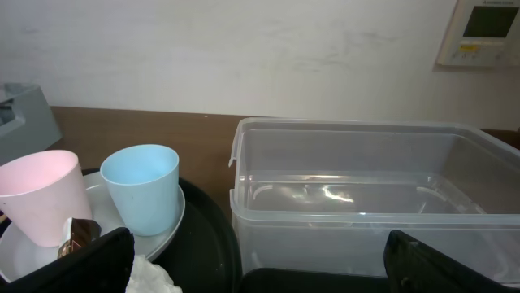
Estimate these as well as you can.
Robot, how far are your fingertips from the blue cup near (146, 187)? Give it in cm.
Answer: Looks like 18.5 cm.
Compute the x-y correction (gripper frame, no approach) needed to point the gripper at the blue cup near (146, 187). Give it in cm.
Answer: It's 10.5 cm left and 6.7 cm down.
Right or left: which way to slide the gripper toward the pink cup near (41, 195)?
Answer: Easy: left.
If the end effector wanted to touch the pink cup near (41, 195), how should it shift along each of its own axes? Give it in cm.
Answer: It's 19.7 cm left, 6.8 cm down and 12.3 cm forward.
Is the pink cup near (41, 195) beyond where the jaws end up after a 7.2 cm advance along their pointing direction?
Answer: Yep
